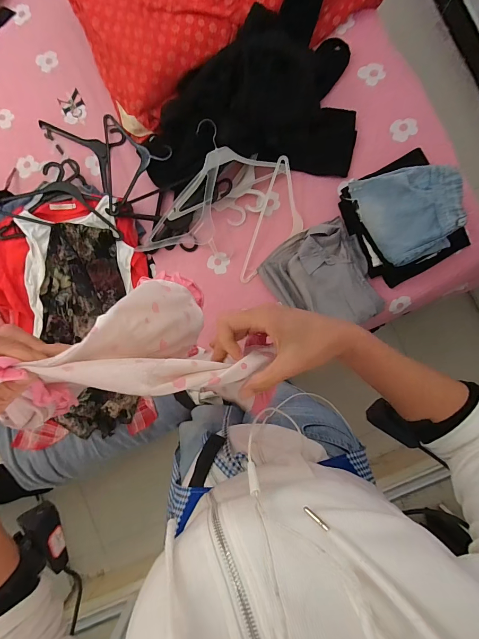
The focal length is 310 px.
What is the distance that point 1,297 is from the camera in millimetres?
886

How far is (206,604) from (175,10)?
1.251 m

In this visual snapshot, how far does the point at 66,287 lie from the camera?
0.916 metres

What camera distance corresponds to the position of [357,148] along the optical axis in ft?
3.135

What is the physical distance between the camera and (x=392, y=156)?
932 mm

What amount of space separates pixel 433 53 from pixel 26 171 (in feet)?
6.308

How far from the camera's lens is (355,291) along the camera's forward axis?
879 millimetres

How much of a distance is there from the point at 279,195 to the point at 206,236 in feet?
0.851

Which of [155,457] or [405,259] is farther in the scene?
[155,457]

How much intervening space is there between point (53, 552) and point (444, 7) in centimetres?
231.3

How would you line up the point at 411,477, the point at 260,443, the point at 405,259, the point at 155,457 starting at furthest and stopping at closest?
1. the point at 155,457
2. the point at 411,477
3. the point at 405,259
4. the point at 260,443

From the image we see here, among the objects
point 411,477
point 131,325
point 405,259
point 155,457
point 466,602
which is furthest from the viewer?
point 155,457

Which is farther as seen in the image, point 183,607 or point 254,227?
point 254,227

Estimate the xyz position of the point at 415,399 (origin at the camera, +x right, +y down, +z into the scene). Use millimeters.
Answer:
(186, 84, 328)

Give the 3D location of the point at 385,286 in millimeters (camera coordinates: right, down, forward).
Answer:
(437, -100, 923)

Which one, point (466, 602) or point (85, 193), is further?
point (85, 193)

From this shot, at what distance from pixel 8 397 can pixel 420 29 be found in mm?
2224

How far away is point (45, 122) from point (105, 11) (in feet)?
1.222

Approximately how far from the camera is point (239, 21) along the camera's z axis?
89.7 cm

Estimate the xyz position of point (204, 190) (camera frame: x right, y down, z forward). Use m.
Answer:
(-0.101, -0.375, 0.904)

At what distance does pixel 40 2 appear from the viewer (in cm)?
105.7

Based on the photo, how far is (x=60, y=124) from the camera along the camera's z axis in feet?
3.372

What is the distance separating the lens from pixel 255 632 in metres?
0.179
